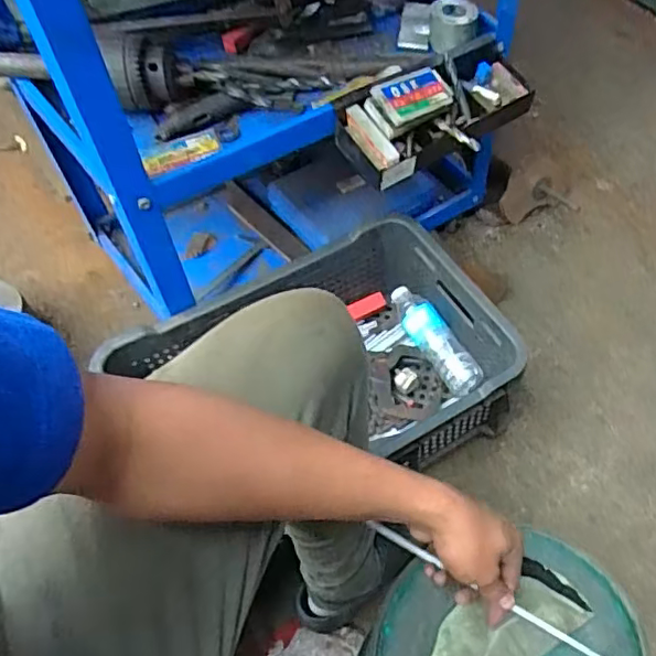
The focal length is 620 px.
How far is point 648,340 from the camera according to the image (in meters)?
1.07

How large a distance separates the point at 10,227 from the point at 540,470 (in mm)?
1089

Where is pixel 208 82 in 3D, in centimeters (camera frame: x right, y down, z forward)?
(-13.9, -31.5, 89.4)

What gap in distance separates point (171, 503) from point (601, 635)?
1.306 ft

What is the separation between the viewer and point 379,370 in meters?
1.02

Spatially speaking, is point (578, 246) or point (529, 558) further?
point (578, 246)

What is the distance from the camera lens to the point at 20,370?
1.088 ft

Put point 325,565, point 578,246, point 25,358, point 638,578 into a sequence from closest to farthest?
point 25,358
point 325,565
point 638,578
point 578,246

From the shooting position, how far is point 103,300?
4.009 feet

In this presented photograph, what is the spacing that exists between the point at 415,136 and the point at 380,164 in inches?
2.84

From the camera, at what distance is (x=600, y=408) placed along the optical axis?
1.00 m

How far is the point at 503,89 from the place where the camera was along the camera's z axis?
37.72 inches

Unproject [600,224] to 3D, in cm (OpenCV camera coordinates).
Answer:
(58.2, -21.9, 124.1)

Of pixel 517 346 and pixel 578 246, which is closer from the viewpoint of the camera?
pixel 517 346

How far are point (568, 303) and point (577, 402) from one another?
22.1 centimetres

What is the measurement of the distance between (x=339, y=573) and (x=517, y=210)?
83.8cm

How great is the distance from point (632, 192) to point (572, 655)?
43.78 inches

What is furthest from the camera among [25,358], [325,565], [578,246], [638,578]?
[578,246]

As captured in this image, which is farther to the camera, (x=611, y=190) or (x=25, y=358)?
(x=611, y=190)

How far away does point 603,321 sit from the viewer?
1104 millimetres

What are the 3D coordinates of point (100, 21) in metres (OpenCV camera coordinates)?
(-0.272, -0.386, 0.917)

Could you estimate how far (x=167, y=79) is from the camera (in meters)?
0.87

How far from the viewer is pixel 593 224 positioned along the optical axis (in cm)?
124.0
